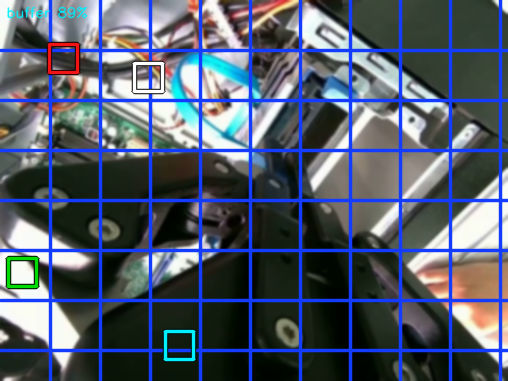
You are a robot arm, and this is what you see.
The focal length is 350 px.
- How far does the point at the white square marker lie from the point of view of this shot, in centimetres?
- 26.3 centimetres.
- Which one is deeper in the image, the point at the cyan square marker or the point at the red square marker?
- The point at the red square marker.
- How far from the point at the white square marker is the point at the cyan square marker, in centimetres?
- 24.1 centimetres.
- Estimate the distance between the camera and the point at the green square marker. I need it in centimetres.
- 6.8 centimetres.
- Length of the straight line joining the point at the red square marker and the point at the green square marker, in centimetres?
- 20.6 centimetres.
